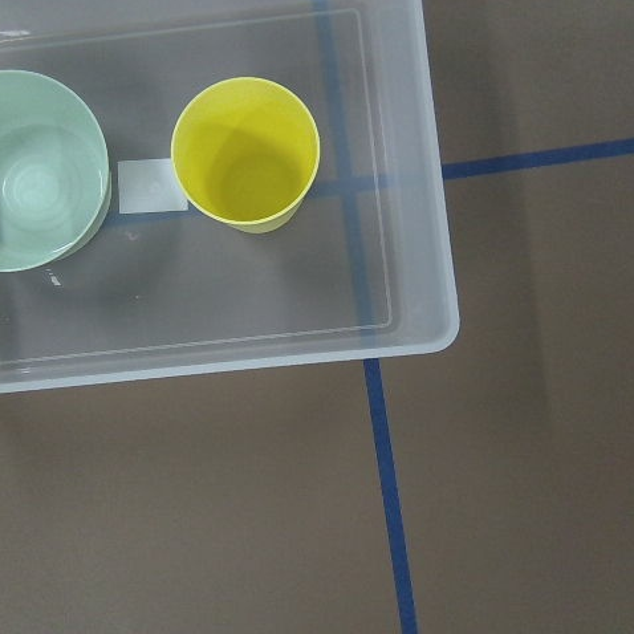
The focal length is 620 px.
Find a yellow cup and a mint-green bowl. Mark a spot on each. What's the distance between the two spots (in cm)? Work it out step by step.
Yellow cup: at (244, 149), depth ≈ 39.2 cm
Mint-green bowl: at (8, 179), depth ≈ 40.8 cm
Gap across the image ≈ 15.8 cm
Depth gap = 40.8 - 39.2 = 1.6 cm
Straight-line distance = √(gap across the image² + depth gap²) = √(15.8² + 1.6²) = 15.9 cm
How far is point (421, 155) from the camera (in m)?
0.317
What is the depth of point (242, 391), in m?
0.396
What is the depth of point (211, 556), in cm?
39.1
